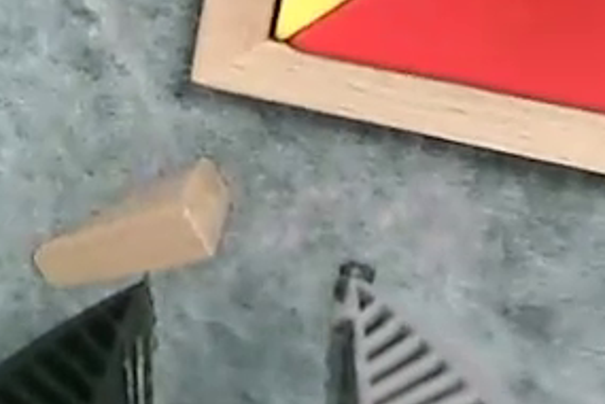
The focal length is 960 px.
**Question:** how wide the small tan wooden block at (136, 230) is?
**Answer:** approximately 12 millimeters

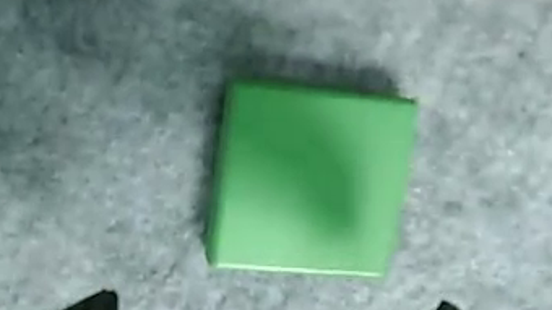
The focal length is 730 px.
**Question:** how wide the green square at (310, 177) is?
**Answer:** approximately 39 millimeters

